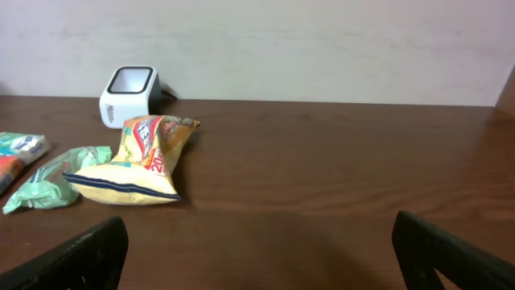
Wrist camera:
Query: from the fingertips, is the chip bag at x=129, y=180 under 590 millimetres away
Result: yes
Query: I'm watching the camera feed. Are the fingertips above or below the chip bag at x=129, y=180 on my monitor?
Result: below
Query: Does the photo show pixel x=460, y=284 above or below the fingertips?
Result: below
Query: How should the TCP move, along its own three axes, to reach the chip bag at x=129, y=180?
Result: left 140 millimetres, down 86 millimetres and forward 172 millimetres
